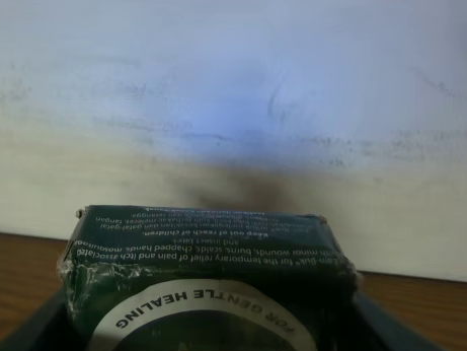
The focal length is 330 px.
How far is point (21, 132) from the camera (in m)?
0.199
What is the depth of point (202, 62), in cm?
15.2
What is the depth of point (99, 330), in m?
0.070
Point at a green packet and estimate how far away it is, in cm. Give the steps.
Location: (202, 287)
Opposite edges: (64, 285), (356, 285)
Size in pixels = 356 − 64 = 292 px
Physical size ≈ 6.1 cm
Distance = focal length × physical size ÷ size in pixels = 330 × 6.1 ÷ 292 = 6.9 cm
